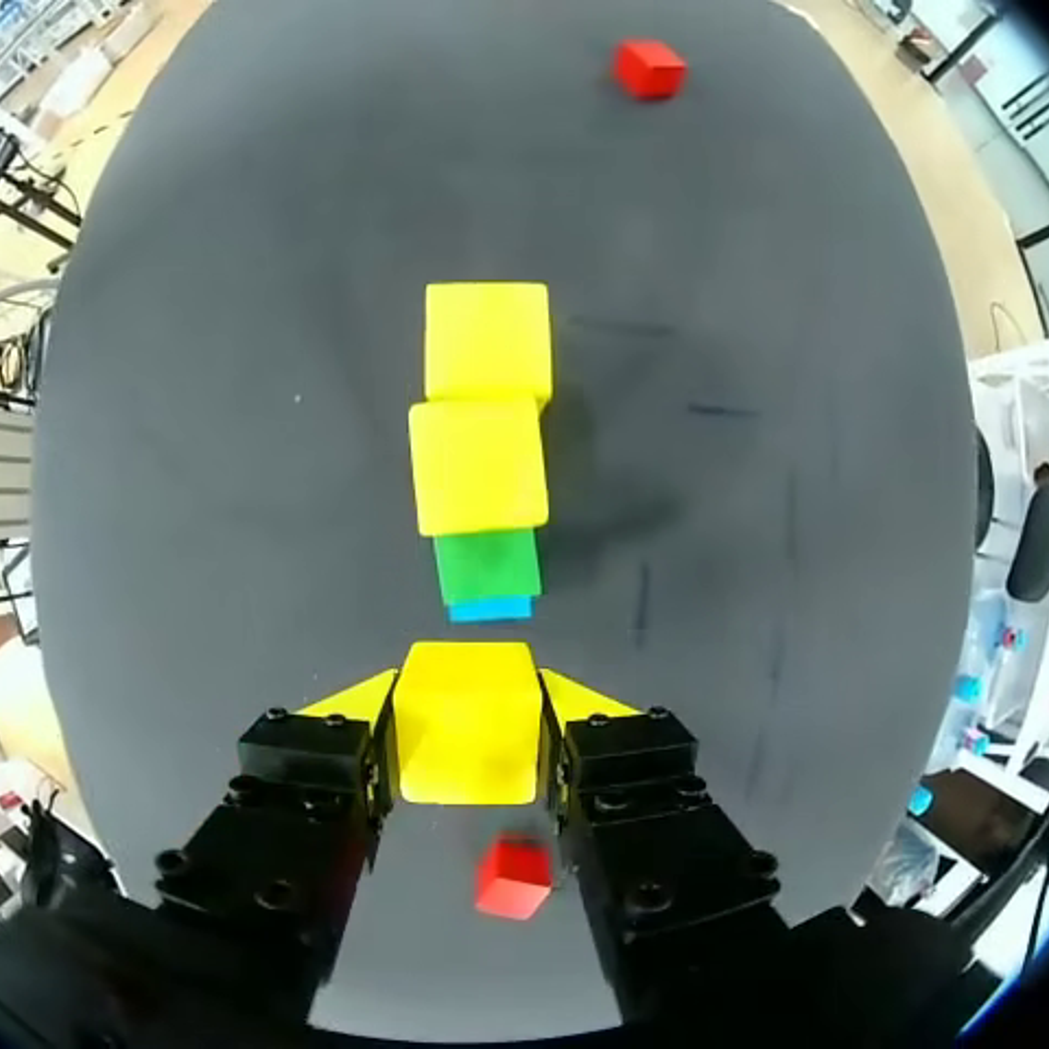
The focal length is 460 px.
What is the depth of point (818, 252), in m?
0.19
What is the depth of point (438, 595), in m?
0.20
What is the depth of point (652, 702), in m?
0.20
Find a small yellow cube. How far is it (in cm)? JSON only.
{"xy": [466, 698], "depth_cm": 8.7}
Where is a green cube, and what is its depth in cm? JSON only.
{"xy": [481, 567], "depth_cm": 13.6}
